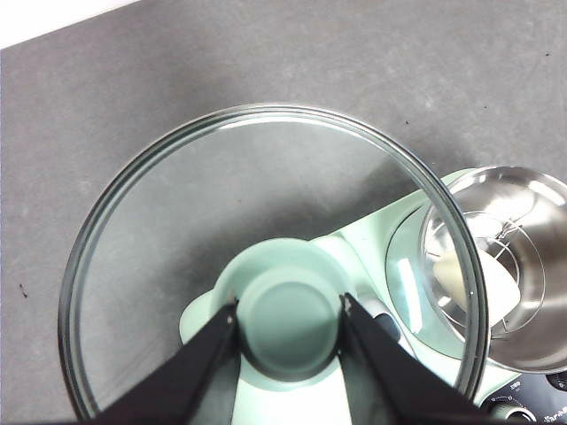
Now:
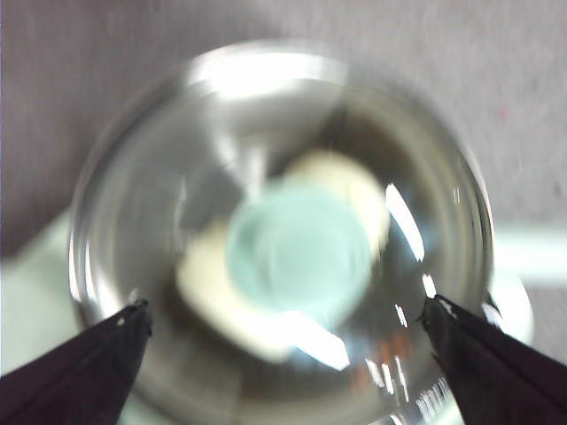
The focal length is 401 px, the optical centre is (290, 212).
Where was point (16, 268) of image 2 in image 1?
[339, 237]
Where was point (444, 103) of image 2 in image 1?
out of view
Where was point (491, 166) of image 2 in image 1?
out of view
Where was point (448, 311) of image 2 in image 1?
on the gripper
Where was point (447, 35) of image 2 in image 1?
out of view
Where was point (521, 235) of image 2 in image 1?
out of view
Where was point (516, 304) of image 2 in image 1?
out of view
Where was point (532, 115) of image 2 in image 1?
out of view
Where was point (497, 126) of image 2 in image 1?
out of view
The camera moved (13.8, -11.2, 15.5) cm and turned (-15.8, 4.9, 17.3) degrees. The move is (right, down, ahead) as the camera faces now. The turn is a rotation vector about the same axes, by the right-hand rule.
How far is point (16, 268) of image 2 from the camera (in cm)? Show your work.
Same point in image 1: (339, 237)
Lens distortion: small
With the camera's turn undone = (339, 237) rotated by (15.8, -4.9, -17.3) degrees = (294, 116)
Parallax in x = 294 - 16 = 278 px
Pixels from centre = 294 - 290 = 4 px
Depth = (focal length · move right - pixels from centre · move ahead) / parallax = (401 · 13.8 - 4 · 15.5) / 278 = (5533.8 - 62) / 278 = 5471.8 / 278 = 19.7 cm
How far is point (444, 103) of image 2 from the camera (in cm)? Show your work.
Same point in image 1: out of view, so can't triangulate
Depth ≈ 31.4 cm
